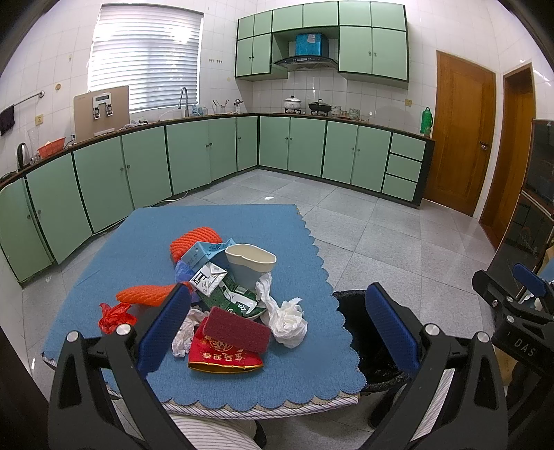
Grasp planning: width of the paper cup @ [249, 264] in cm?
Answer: 7.4 cm.
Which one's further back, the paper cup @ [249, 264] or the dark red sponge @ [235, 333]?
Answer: The paper cup.
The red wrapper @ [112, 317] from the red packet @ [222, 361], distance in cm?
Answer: 18.9 cm.
